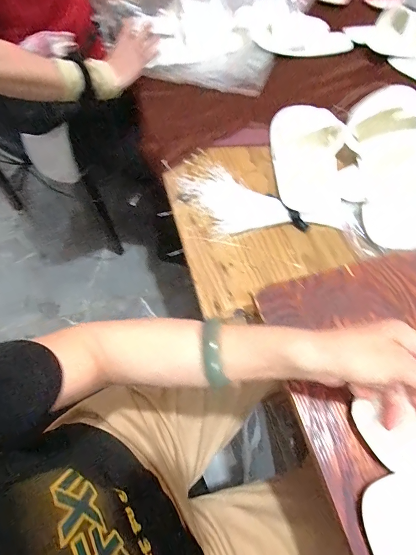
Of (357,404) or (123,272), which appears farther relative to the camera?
(123,272)

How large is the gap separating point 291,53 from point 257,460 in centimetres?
100.6

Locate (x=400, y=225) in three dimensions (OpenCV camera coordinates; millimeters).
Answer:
(291, -79, 470)

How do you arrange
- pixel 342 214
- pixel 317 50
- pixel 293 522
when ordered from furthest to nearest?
pixel 317 50 → pixel 342 214 → pixel 293 522

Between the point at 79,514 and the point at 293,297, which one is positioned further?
the point at 293,297

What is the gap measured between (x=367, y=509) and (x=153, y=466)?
0.891ft

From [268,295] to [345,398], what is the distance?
133mm

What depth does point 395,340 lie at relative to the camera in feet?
0.814

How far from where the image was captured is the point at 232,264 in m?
0.455

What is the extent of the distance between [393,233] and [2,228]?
1379 mm

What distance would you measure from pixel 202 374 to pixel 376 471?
177 millimetres

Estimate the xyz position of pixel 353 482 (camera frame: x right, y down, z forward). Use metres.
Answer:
(0.131, 0.185, 0.279)

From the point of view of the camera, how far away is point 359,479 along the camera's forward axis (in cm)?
28.0

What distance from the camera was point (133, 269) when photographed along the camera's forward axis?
3.891ft

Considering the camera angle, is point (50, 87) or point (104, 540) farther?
point (50, 87)

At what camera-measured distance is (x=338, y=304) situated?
36.6 cm

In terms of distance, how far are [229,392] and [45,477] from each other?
31.8 centimetres

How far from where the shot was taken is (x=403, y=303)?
0.362 meters

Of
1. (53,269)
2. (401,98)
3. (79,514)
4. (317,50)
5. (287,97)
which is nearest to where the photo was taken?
(79,514)

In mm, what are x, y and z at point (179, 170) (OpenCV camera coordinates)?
(-49, -184, 534)

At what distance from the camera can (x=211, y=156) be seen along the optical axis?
543 mm

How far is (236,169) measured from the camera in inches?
21.11

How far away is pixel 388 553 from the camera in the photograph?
247mm
